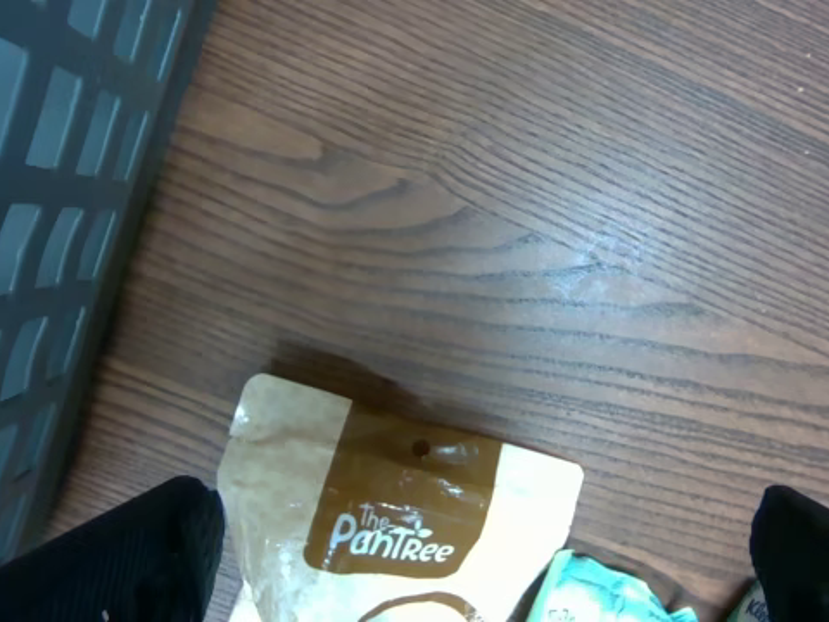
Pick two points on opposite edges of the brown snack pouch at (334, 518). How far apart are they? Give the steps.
Actual size ≈ 14.2 cm
Endpoints: (218, 485), (535, 575)
Size in the image = √((535 - 218)² + (575 - 485)²) = 330 px
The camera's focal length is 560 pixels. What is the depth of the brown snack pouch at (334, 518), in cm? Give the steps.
Depth = focal length × actual size / size in the image = 560 × 14.2 / 330 = 24.1 cm
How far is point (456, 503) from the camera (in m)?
0.235
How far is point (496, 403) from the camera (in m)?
0.259
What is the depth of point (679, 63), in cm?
24.8
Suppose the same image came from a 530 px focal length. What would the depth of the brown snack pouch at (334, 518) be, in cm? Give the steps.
Depth = focal length × actual size / size in the image = 530 × 14.2 / 330 = 22.8 cm
